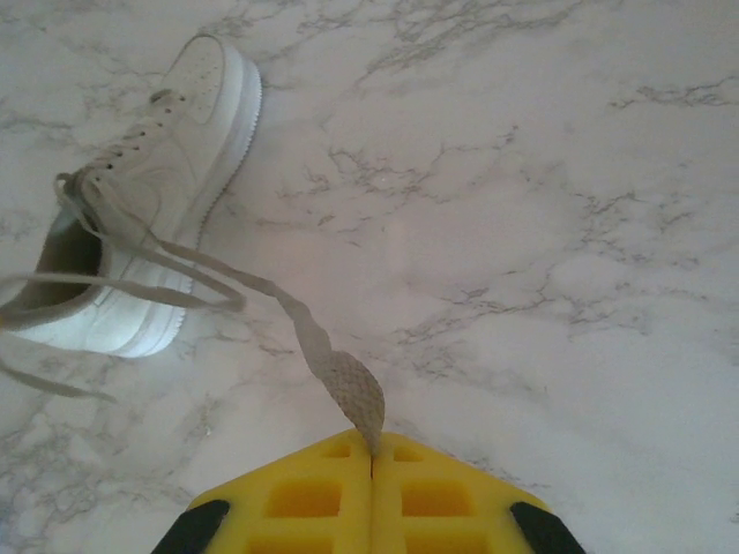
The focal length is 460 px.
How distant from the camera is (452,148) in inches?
13.49

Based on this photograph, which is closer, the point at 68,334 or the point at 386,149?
the point at 68,334

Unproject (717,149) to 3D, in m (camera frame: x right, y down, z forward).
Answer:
(0.223, -0.084, 0.288)

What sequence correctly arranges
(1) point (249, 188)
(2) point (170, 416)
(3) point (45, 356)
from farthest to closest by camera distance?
(3) point (45, 356) > (1) point (249, 188) > (2) point (170, 416)

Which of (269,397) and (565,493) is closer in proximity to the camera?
(565,493)

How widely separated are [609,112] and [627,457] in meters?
0.227

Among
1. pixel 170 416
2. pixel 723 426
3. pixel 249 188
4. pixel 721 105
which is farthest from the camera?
pixel 249 188

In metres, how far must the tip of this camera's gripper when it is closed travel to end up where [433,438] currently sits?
0.221

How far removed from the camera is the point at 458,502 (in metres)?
0.071

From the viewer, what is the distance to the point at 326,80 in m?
0.393

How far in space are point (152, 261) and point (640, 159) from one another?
348 millimetres

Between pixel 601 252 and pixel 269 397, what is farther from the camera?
pixel 269 397

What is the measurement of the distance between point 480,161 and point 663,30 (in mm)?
153

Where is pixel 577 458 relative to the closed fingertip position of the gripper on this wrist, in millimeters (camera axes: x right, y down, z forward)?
(125, 71, 179)

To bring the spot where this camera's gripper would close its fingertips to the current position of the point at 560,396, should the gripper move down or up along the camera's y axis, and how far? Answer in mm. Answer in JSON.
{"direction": "down", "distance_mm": 36}

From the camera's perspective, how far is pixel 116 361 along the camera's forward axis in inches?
15.38

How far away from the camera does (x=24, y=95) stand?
1.692 feet

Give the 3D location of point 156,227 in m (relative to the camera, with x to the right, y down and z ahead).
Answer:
(-0.157, -0.039, 0.333)

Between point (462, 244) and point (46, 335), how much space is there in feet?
0.930

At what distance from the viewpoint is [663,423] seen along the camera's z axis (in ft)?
0.862

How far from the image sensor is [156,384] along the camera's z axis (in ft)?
1.223

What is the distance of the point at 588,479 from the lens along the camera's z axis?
268 mm

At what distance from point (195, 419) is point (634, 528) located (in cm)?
30.5

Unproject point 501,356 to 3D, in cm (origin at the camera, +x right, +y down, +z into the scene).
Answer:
(8.7, 4.9, 29.8)

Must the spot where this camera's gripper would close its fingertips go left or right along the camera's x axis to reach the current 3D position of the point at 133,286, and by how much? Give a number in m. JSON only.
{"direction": "left", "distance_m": 0.169}

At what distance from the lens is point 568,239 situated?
0.992 feet

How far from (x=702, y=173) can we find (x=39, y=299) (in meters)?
0.445
